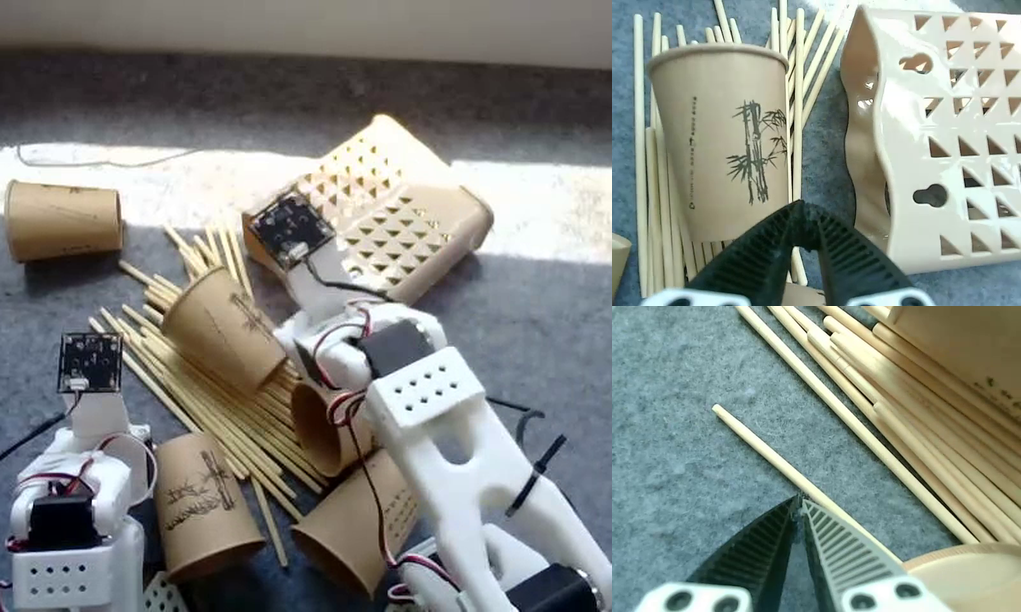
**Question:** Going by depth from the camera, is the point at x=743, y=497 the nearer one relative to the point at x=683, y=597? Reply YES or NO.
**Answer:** NO

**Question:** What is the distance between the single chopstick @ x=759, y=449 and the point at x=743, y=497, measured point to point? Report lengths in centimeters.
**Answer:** Around 2.4 cm, point to point.

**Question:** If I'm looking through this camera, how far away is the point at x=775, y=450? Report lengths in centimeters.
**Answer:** Close to 13.9 cm.

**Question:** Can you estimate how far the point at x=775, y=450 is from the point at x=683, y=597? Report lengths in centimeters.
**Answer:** That's roughly 7.9 cm.

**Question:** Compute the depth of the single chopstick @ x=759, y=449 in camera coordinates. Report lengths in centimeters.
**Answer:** Looks like 13.6 cm.

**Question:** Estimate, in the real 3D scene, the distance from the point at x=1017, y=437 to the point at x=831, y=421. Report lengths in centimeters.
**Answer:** About 8.2 cm.

